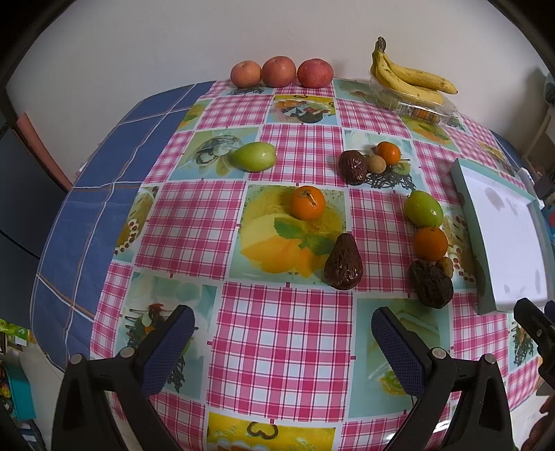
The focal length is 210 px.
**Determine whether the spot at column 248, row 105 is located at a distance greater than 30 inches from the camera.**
nope

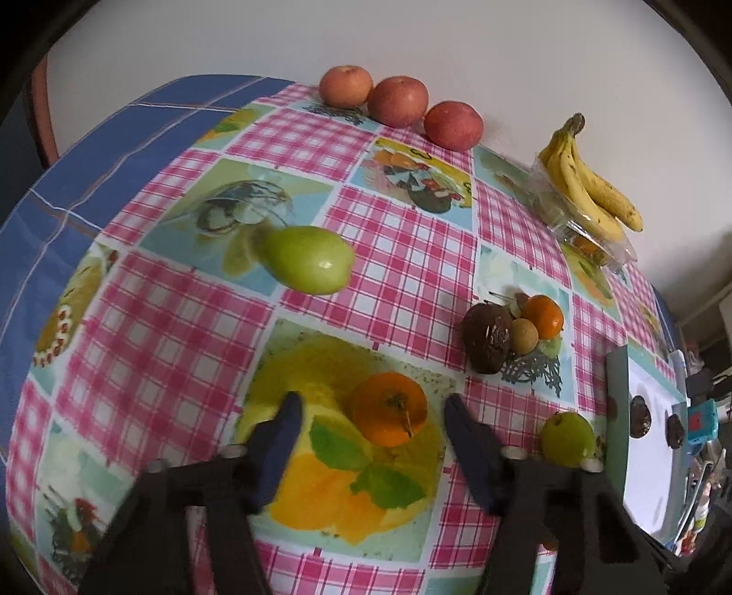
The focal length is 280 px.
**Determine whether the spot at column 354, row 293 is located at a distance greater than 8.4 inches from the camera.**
nope

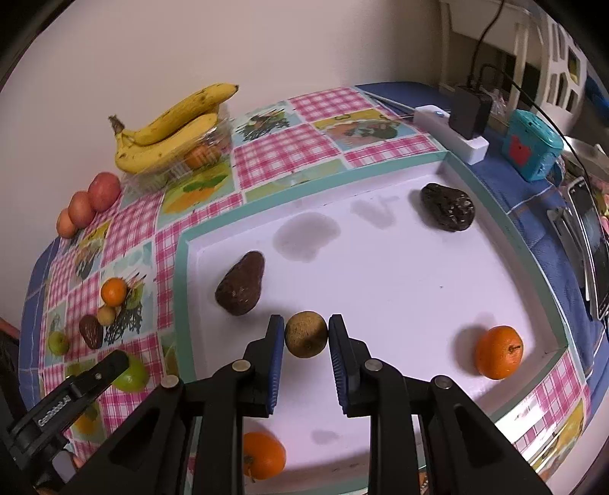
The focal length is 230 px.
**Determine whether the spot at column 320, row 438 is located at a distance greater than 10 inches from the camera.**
nope

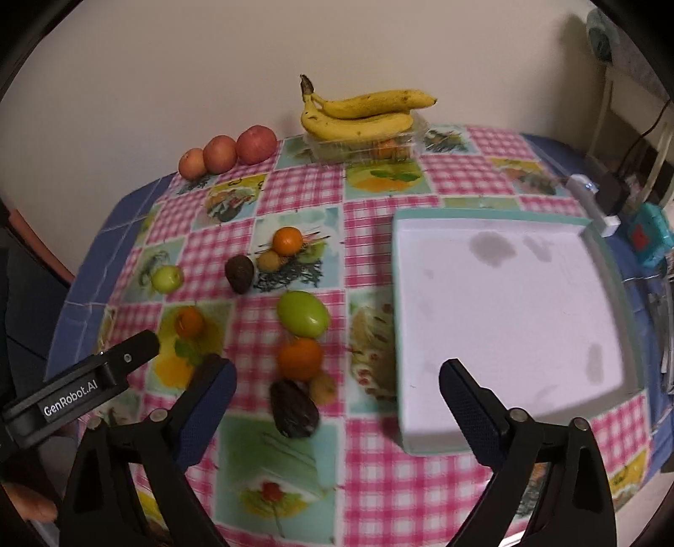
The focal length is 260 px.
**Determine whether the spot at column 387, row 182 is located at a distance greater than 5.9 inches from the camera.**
yep

